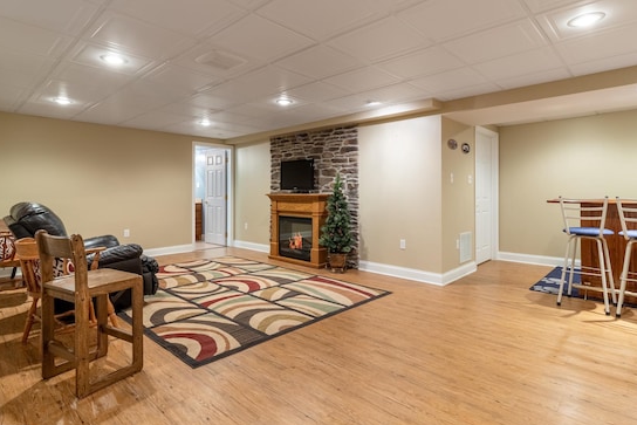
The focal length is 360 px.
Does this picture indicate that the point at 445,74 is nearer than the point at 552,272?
Yes

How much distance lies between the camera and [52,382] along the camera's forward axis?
2209 millimetres

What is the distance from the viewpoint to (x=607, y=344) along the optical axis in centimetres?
270

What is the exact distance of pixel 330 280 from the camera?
4660mm

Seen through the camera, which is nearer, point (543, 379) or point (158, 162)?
point (543, 379)

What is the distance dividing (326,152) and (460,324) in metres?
3.46

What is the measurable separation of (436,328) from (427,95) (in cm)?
255

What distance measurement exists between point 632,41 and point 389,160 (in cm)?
277

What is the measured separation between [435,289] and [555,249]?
2.68 metres

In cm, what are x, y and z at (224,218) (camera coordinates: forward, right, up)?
(774, -203, -12)

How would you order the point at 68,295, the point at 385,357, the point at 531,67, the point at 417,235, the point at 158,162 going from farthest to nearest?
the point at 158,162 → the point at 417,235 → the point at 531,67 → the point at 385,357 → the point at 68,295

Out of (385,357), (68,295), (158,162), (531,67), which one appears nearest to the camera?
(68,295)

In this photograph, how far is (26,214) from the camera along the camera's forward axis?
2.87 metres

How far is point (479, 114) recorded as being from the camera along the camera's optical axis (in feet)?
14.1

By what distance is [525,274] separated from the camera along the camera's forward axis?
197 inches

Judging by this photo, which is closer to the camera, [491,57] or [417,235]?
[491,57]

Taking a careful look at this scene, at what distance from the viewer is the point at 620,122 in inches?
195

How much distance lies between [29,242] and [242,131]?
431 centimetres

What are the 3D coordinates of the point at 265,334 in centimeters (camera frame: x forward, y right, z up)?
(291, -43, -98)

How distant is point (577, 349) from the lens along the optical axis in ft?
8.60

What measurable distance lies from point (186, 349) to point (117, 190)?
4370mm

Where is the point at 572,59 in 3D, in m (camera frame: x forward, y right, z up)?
(2.91, 2.11, 1.28)

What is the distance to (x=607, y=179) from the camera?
16.7 feet
